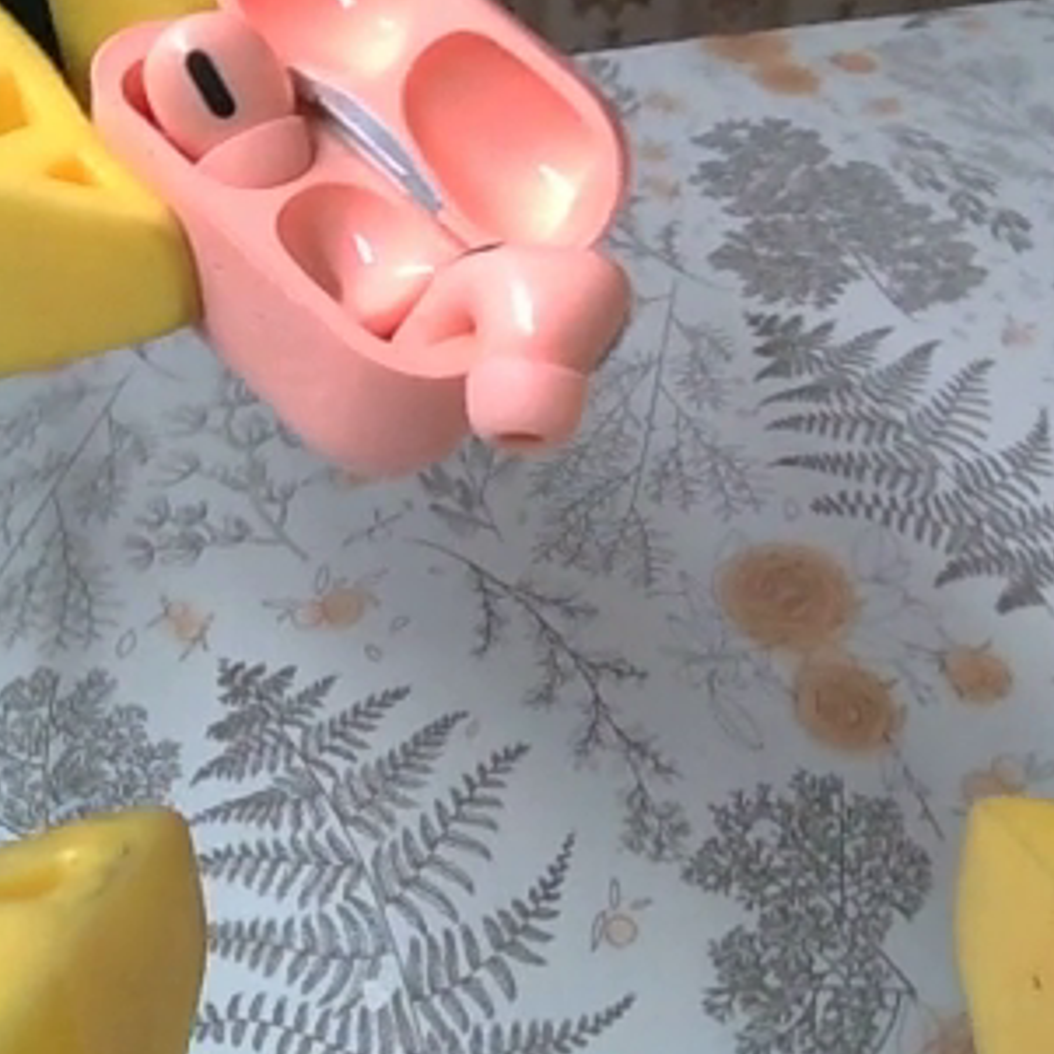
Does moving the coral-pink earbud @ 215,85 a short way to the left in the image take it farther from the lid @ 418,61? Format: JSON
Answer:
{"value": "yes"}
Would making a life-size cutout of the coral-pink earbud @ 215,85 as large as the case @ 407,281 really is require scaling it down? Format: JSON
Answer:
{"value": "no"}
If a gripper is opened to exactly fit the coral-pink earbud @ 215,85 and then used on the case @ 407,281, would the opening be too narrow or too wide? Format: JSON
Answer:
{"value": "too narrow"}
